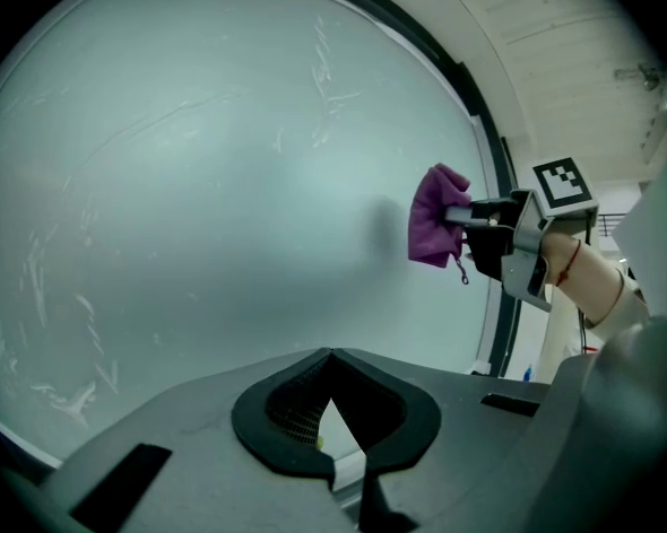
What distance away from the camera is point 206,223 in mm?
127

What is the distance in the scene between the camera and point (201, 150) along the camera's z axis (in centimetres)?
11.8

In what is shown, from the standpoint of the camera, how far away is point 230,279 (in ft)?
0.460

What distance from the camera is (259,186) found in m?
0.150

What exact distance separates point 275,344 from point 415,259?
20.4cm

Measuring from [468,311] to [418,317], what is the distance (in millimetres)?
303

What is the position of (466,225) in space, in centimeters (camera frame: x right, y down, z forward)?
(16.8, -5.2, 18.4)

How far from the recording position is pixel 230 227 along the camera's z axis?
0.455 feet

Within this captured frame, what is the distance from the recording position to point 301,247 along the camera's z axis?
0.574ft

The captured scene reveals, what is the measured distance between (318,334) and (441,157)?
1.562 ft

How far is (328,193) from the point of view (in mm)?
189

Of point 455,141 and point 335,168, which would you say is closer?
point 335,168

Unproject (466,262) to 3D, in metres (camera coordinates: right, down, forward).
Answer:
(0.368, -0.011, 0.410)

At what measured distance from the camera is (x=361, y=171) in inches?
8.39

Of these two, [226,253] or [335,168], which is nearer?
[226,253]

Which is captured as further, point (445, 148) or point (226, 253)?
point (445, 148)

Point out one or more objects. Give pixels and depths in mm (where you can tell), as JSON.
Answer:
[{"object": "cloth", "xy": [432, 217], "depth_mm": 205}, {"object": "glass", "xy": [185, 202]}]

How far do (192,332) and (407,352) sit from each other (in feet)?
1.059
